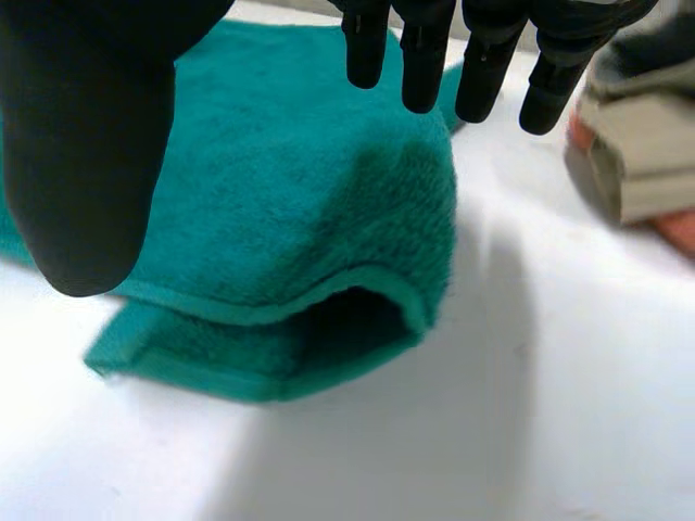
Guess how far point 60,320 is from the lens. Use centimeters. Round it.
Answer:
15
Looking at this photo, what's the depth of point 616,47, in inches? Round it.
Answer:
12
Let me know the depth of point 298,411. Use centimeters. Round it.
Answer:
13
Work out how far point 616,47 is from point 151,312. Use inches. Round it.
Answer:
14
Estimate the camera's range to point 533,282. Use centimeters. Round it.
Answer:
19
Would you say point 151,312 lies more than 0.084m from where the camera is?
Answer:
yes
